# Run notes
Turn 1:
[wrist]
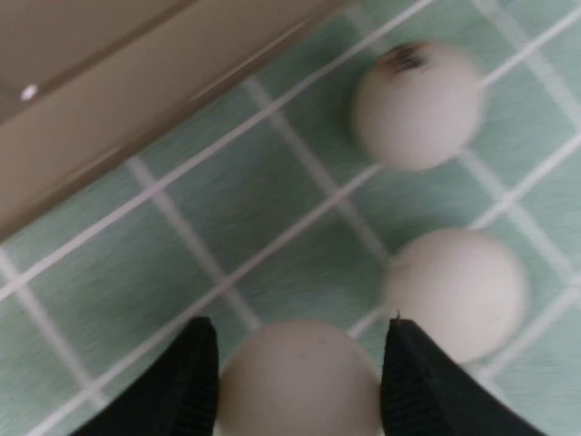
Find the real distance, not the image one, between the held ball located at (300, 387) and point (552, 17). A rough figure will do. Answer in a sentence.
Between the held ball located at (300, 387) and point (552, 17), the distance is 17 cm.
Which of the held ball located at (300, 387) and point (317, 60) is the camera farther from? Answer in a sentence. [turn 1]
Of the held ball located at (300, 387) and point (317, 60), the one sitting further away is point (317, 60).
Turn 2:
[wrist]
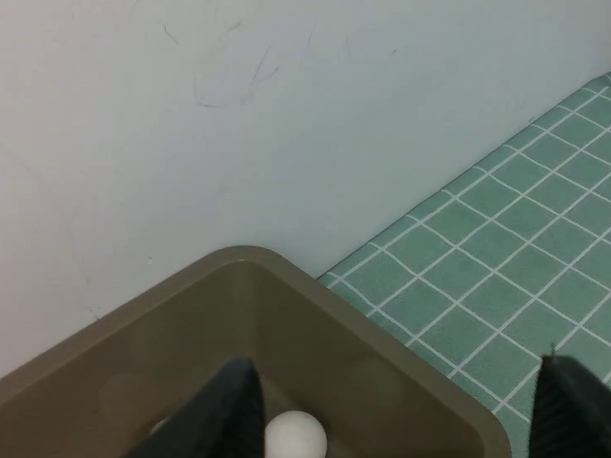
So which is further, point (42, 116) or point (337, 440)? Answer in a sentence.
Checking point (42, 116) against point (337, 440), the farther from the camera turns out to be point (337, 440).
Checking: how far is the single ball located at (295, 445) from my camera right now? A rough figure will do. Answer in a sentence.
The camera sees the single ball located at (295, 445) at a depth of 44 cm.
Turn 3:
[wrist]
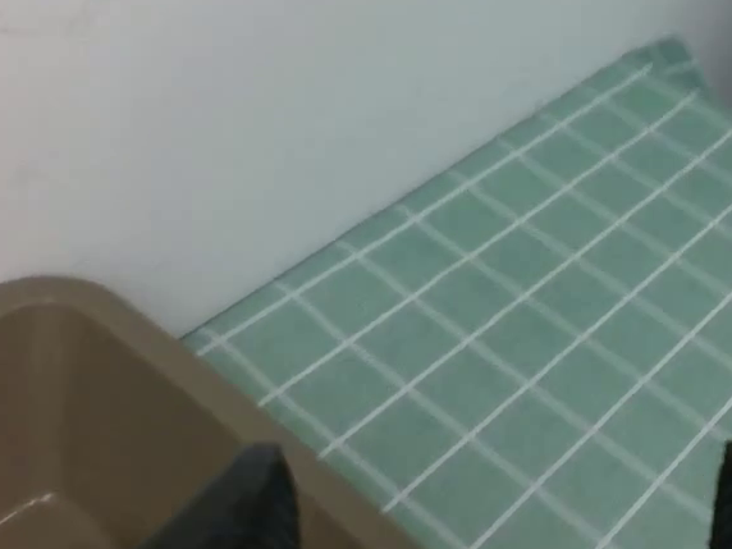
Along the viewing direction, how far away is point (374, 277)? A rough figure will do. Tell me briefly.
From the lens, point (374, 277) is about 60 cm away.
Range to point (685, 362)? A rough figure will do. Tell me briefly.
Point (685, 362) sits 58 cm from the camera.
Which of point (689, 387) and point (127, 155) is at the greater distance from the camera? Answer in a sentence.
Seen from the camera, of point (689, 387) and point (127, 155) the further one is point (689, 387).
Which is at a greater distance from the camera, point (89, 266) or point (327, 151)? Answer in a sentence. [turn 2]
Between point (89, 266) and point (327, 151), the object deeper in the scene is point (327, 151).
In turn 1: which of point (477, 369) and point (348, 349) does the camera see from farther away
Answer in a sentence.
Given point (477, 369) and point (348, 349), the farther one from the lens is point (477, 369).
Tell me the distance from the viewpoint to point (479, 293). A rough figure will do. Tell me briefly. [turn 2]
Point (479, 293) has a depth from the camera of 59 cm.
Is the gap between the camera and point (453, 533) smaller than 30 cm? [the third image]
no
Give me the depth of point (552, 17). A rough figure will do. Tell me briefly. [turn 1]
Point (552, 17) sits 20 cm from the camera.
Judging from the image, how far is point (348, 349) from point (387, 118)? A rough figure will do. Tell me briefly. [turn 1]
Point (348, 349) and point (387, 118) sit about 7 cm from each other.
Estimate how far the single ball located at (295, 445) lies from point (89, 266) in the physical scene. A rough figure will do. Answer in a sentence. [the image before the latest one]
distance from point (89, 266) to the single ball located at (295, 445) is roughly 16 cm
